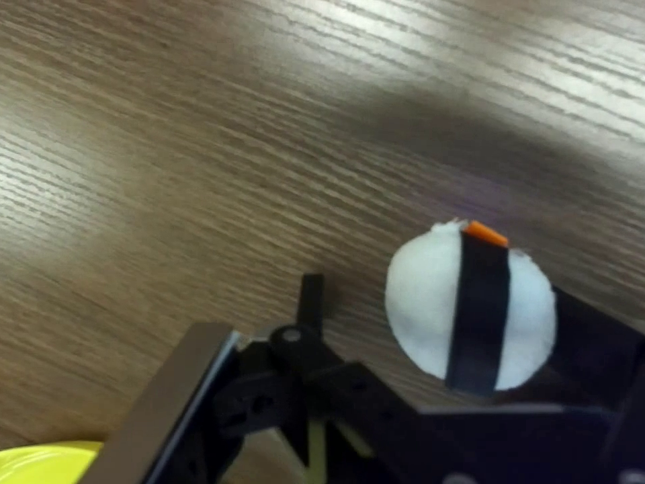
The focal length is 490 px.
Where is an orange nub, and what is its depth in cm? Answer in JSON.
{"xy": [478, 230], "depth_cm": 15.5}
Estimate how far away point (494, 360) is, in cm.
14.0
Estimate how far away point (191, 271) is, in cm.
18.9
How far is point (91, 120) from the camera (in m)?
0.187
